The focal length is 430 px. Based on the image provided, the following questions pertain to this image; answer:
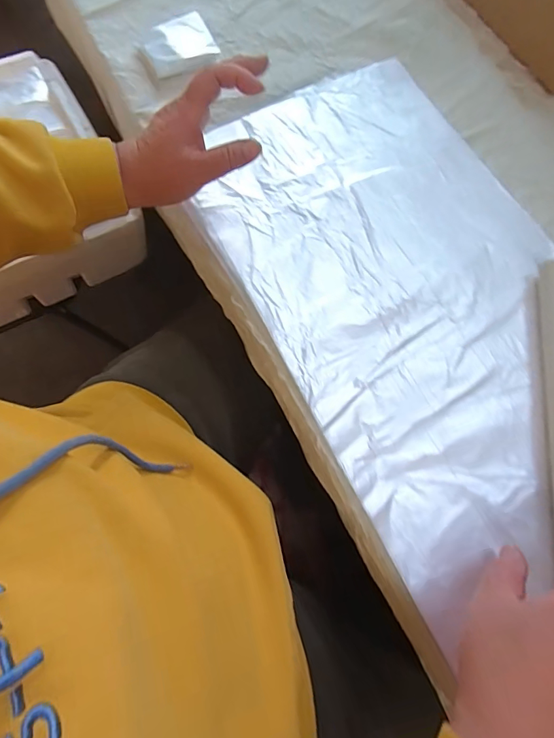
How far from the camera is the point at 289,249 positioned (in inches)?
16.41

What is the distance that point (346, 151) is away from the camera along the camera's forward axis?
451 millimetres

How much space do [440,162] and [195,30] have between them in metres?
0.325

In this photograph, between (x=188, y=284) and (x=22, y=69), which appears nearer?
(x=22, y=69)

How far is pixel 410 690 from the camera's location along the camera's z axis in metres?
0.400

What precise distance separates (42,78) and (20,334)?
618 millimetres

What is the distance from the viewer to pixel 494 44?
510mm

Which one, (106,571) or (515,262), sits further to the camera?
(515,262)

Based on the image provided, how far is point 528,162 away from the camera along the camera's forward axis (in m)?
0.472

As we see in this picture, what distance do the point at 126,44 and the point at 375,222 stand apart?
0.383 m

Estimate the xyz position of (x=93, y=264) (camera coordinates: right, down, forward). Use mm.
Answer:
(-245, -144, 541)

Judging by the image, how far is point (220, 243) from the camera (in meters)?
0.413

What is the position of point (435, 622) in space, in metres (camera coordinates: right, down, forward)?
(0.112, 0.179, 0.341)

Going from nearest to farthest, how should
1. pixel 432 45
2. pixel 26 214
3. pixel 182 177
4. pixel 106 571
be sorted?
pixel 106 571 < pixel 26 214 < pixel 182 177 < pixel 432 45

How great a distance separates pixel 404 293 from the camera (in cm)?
41.4

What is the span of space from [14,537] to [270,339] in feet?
0.818

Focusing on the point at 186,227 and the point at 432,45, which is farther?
the point at 432,45

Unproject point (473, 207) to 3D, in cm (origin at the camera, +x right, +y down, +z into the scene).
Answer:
(20.1, -17.2, 44.4)

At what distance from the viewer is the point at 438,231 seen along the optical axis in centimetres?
43.2

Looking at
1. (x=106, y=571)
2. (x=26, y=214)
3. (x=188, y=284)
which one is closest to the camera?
(x=106, y=571)

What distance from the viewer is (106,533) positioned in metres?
0.248

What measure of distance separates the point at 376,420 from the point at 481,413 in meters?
0.093

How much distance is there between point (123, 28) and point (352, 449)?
1.850 ft
